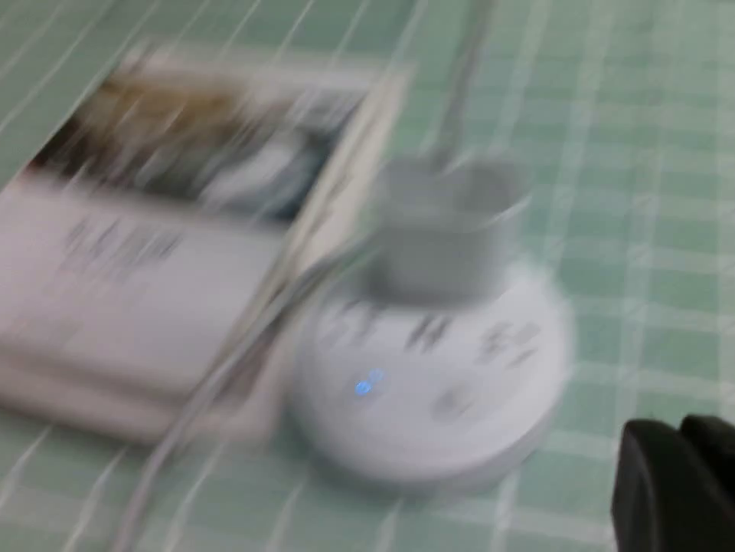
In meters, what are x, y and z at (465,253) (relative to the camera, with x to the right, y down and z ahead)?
(0.045, -0.010, 0.317)

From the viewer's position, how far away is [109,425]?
35.1 cm

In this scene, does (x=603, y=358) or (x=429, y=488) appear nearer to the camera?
(x=429, y=488)

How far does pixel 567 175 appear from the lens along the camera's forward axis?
0.444m

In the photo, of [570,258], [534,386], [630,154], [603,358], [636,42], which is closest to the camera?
[534,386]

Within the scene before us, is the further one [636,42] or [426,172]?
[636,42]

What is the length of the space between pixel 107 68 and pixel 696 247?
500mm

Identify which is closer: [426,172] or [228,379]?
[426,172]

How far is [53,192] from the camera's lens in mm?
456

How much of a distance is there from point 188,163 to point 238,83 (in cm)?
9.1

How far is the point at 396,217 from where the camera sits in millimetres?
317

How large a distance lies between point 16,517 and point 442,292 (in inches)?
9.11

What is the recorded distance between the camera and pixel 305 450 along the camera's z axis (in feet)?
1.119

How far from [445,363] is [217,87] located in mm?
294

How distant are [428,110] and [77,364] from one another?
29.2 centimetres

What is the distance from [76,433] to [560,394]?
248 millimetres

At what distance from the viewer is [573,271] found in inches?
15.41

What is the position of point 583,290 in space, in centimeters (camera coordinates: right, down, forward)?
(12.1, 0.8, 38.1)

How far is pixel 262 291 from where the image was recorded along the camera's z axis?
0.375m

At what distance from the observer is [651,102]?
47.8 cm

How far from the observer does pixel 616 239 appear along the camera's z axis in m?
0.403

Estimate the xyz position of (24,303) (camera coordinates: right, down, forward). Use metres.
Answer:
(-0.185, 0.015, 0.392)

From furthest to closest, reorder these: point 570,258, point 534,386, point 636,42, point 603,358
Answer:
point 636,42 → point 570,258 → point 603,358 → point 534,386
